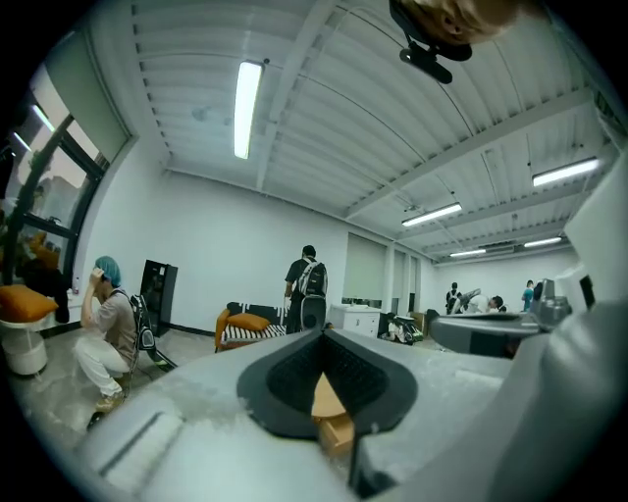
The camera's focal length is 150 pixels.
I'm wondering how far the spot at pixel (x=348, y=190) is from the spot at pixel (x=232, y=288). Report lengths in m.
2.60 m
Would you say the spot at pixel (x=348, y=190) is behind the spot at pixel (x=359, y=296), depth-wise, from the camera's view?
no
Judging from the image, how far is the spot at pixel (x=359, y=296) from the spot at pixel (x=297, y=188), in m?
2.76 m
